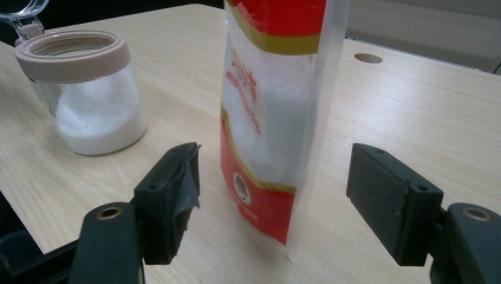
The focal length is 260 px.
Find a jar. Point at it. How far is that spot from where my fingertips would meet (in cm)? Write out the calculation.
Where the fingertips would meet: pixel (270, 156), depth: about 11.2 cm
Jar: pixel (73, 62), depth: about 18.6 cm
Ahead = object depth - fingertip depth = 18.6 - 11.2 = 7.4 cm
Right of the fingertips: about -13.7 cm
Down from the fingertips: about -6.5 cm
Straight-line distance = sqrt(ahead^2 + right^2 + down^2) = sqrt(7.4^2 + (-13.7)^2 + (-6.5)^2) = 16.9 cm
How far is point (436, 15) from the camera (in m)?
1.428
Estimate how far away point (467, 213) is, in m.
0.063
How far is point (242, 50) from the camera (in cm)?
11.7
